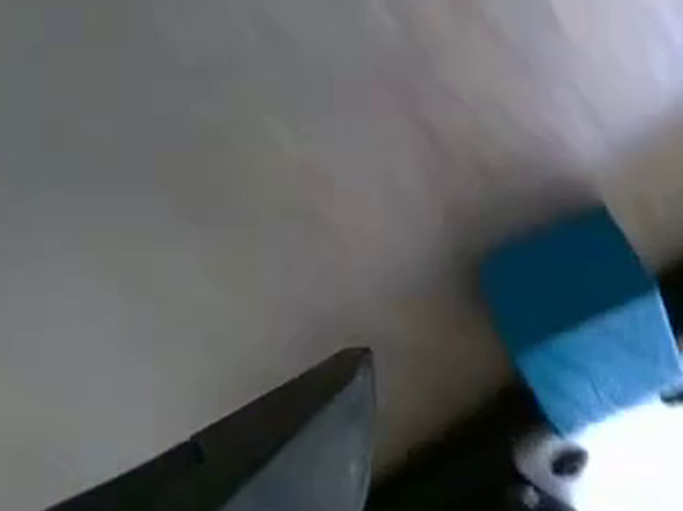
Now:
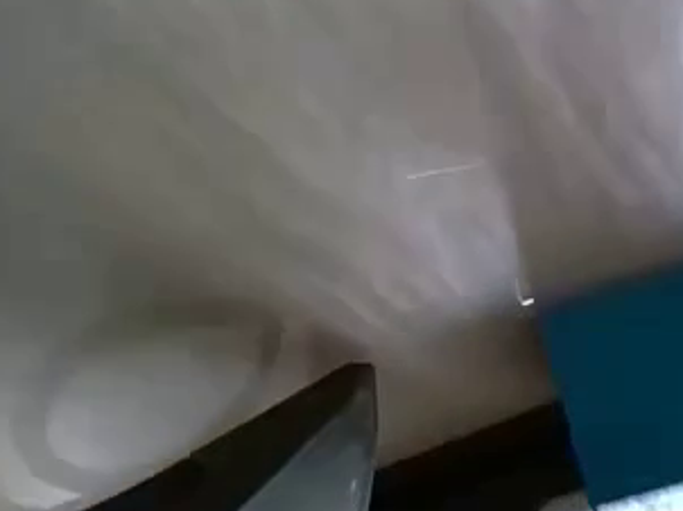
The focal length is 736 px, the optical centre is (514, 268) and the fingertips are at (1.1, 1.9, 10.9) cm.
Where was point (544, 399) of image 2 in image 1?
[504, 364]
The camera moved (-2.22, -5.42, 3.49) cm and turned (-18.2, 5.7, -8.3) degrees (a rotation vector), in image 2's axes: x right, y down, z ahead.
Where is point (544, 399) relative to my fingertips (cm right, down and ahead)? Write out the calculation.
In image 1: (504, 364)
Lens distortion: small
Corrected for the turn = (504, 364) rotated by (18.2, -5.7, 8.3) degrees = (433, 121)
Disparity in y = 121 − 399 = -278 px
Pixels from centre = 121 − 268 = -147 px
Depth = (focal length × move down − pixels from centre × move ahead) / disparity = (736 × (-5.42) − (-147) × 3.49) / (-278) = (-3989.12 − (-513.03)) / (-278) = -3476.09 / (-278) = 12.5 cm
Right of the camera = (x − centre x) × depth / focal length = (544 − 514) × 12.5 / 736 = 0.5 cm
Down from the camera = (y − centre y) × depth / focal length = (399 − 268) × 12.5 / 736 = 2.2 cm
From the fingertips = (right, down, depth) − fingertips = (0.5, 2.2, 12.5) − (1.1, 1.9, 10.9) = (-0.6, 0.3, 1.6) cm
Would the fingertips close on that exact spot? maybe
